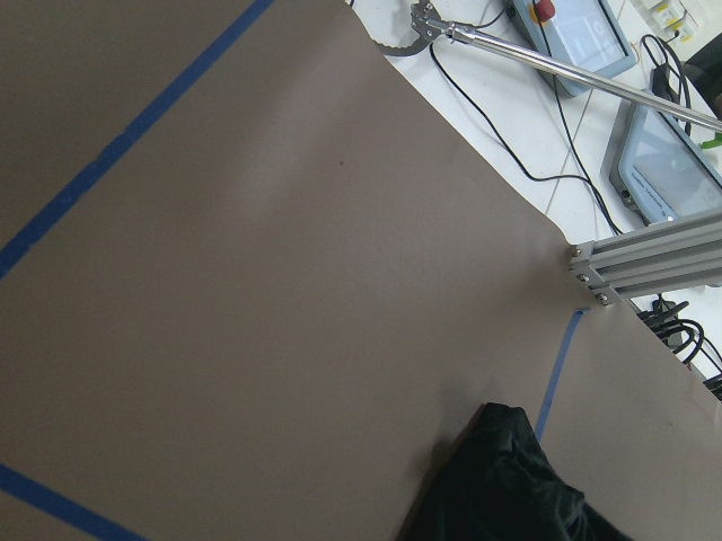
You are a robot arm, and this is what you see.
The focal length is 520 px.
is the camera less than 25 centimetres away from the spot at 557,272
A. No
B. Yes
A.
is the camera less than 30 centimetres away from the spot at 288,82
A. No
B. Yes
A.
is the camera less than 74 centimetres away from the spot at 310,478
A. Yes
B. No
A.
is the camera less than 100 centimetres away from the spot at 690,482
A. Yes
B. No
A.
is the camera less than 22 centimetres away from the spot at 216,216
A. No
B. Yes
A.
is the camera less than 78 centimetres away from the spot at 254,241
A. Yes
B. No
A.
